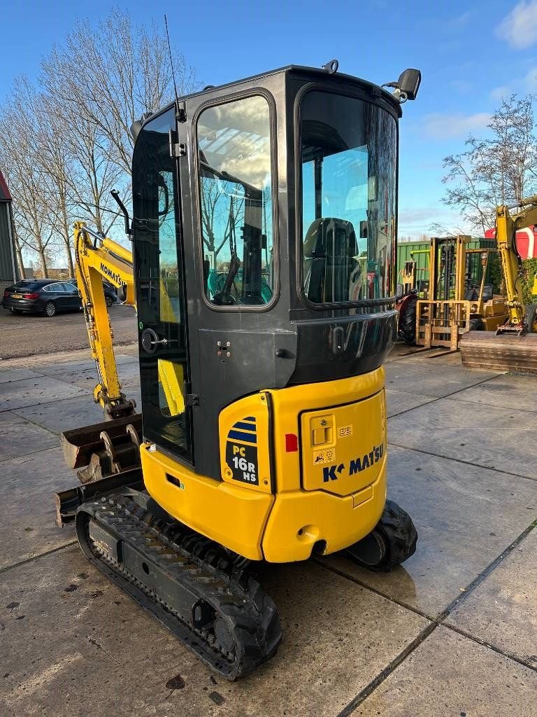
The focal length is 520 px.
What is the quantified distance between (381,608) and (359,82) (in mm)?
2816

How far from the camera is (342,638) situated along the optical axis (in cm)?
279

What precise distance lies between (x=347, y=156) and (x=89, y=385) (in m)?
7.69

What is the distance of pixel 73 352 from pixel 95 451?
374 inches

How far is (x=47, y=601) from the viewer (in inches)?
124

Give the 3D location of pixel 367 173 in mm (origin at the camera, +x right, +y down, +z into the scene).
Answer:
(482, -898, 2510)

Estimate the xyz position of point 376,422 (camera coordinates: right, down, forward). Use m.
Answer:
(0.57, 0.34, 2.72)

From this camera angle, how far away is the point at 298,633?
2.84m

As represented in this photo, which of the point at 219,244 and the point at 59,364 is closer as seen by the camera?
the point at 219,244

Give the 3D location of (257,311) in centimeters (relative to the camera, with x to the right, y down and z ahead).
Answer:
(-5, -21, 230)

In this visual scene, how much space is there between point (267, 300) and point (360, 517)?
124 centimetres

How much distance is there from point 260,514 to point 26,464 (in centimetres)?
395

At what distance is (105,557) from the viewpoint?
11.4 ft

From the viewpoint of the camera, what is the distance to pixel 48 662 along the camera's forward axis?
2.65 m

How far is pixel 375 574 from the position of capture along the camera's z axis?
337 centimetres

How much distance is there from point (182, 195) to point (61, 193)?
32.9m

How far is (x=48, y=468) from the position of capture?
5.28 m

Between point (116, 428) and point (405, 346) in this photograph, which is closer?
point (116, 428)

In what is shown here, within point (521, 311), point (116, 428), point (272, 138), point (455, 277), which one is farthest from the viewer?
point (455, 277)

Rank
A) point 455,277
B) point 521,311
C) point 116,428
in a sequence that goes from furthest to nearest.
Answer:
point 455,277 → point 521,311 → point 116,428

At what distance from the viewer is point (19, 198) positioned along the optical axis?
34625 millimetres

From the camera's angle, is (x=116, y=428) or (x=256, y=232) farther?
(x=116, y=428)

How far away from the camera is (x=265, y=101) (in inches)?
86.9
